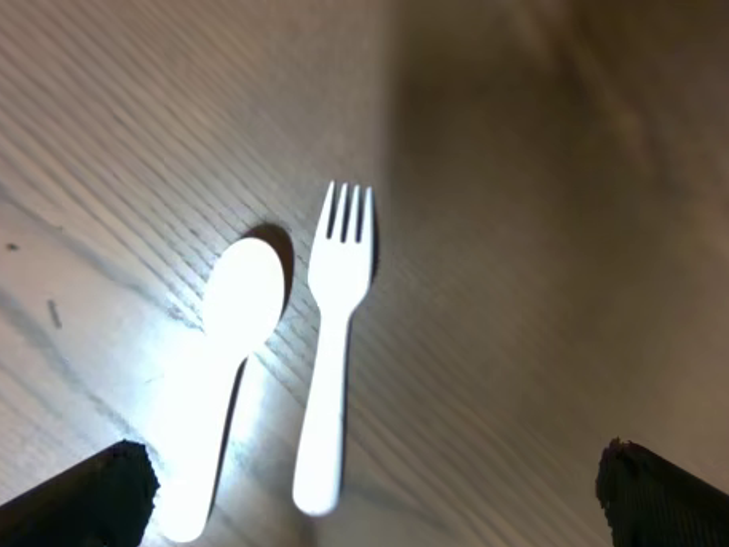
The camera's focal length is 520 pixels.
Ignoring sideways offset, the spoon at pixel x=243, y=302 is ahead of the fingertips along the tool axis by 0.13 meters.
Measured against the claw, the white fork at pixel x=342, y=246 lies left.
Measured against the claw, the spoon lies left.
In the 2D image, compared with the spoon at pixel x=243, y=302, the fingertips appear lower.
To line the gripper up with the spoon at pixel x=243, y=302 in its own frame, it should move 0.06 meters left and 0.03 meters down.
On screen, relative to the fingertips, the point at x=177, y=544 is lower.
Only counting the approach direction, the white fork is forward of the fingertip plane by 0.13 meters.
